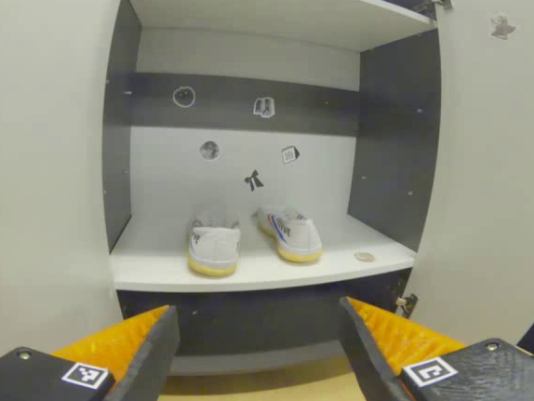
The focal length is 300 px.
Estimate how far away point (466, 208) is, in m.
0.37
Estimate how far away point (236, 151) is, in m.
0.68
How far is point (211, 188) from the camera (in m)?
0.68
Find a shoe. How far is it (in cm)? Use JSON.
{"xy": [224, 258], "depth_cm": 41.1}
